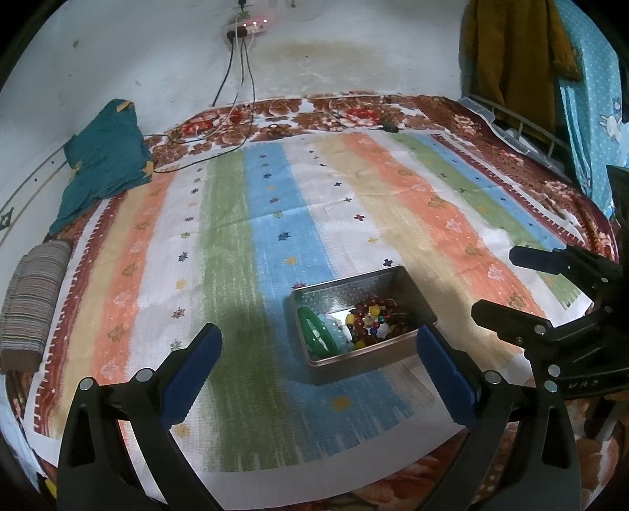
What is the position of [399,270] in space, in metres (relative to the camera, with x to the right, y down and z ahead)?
(0.099, 0.013, 0.285)

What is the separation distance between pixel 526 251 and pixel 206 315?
375 millimetres

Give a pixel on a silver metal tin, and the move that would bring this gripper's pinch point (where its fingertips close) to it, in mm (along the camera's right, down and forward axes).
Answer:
[409, 285], offset (108, -4, 141)

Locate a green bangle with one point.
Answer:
(314, 328)

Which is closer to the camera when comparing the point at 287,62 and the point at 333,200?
the point at 333,200

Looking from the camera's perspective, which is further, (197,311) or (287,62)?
(287,62)

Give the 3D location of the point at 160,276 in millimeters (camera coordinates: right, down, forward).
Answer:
(-272, 29, 350)

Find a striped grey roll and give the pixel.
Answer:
[31, 303]

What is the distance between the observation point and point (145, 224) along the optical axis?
44.8cm

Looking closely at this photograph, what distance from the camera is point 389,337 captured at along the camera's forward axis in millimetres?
274

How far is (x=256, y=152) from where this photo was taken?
26.03 inches

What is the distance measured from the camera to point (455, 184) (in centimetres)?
54.8

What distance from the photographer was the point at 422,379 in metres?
0.230

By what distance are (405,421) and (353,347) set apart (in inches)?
4.33

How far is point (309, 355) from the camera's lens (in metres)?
0.211

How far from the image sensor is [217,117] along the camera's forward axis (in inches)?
32.49

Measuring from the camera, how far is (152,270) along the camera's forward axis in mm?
358

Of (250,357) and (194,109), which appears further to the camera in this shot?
(194,109)

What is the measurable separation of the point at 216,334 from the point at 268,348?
183 mm

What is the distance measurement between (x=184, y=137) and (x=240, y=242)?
69.5cm

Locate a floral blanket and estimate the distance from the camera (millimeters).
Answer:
(354, 113), 843 millimeters

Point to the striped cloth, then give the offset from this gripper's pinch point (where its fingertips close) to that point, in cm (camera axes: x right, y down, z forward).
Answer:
(274,219), offset (-8.2, -10.9, 31.5)

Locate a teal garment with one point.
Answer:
(106,157)
